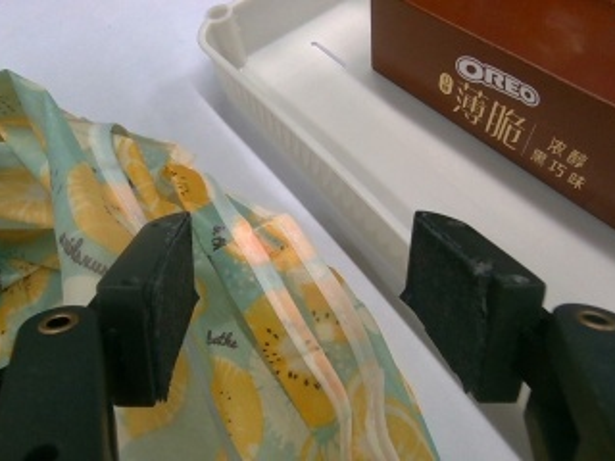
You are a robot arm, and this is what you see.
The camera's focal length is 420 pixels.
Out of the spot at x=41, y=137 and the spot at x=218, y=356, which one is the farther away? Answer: spot at x=218, y=356
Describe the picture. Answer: A gripper's two black fingers are over a crumpled teal fabric item with yellow fruit prints, next to a white tray holding a brown Oreo box on a white surface.
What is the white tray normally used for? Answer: It is normally used for holding or carrying items.
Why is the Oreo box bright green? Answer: It isn't green; it's brown.
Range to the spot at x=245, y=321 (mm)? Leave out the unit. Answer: 151
